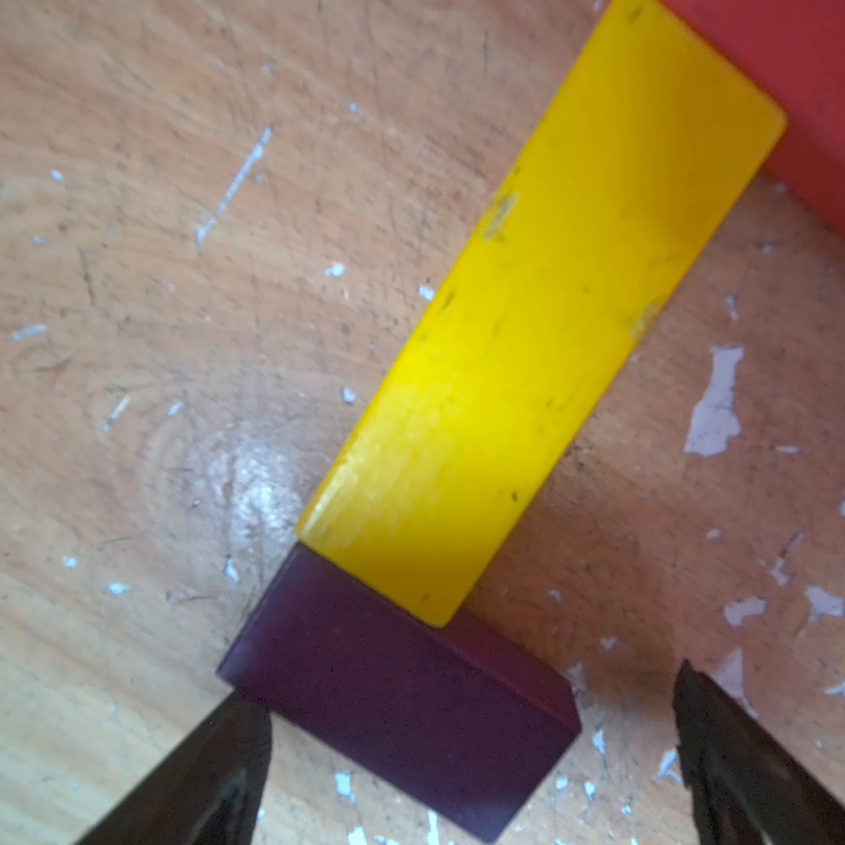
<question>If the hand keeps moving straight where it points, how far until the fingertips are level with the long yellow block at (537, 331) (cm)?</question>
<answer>1.2</answer>
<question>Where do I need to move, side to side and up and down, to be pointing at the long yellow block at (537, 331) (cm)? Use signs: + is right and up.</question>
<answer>(0.9, 6.6)</answer>
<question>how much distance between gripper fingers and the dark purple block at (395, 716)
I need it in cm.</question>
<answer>1.7</answer>
